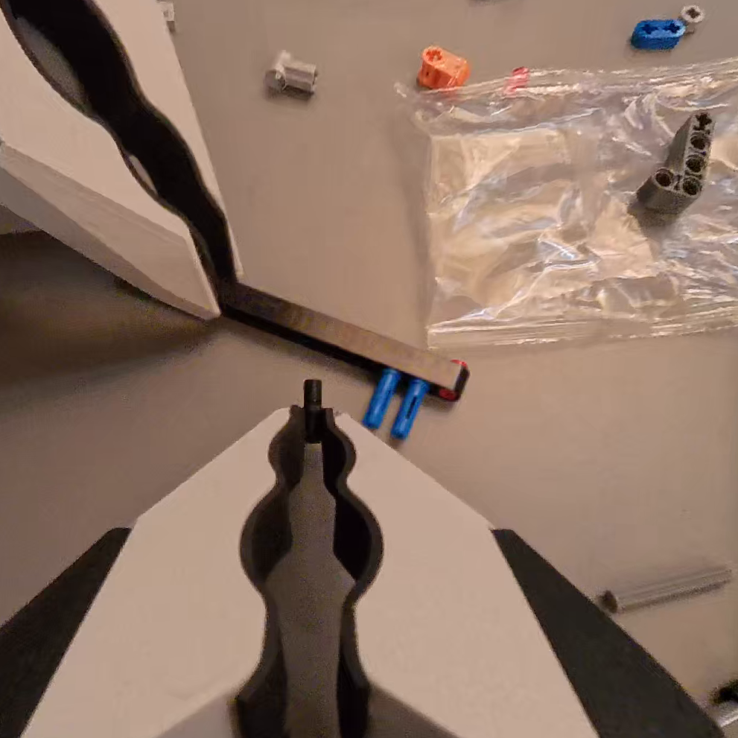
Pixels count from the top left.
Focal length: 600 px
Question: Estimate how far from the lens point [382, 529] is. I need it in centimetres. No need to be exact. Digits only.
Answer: 9

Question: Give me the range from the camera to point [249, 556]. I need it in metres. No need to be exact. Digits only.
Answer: 0.09

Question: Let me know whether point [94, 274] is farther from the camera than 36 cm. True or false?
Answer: false

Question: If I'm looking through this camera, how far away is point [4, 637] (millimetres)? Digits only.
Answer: 66

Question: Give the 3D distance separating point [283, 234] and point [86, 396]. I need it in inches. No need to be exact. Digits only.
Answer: 3

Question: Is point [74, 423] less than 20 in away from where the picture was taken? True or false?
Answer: true

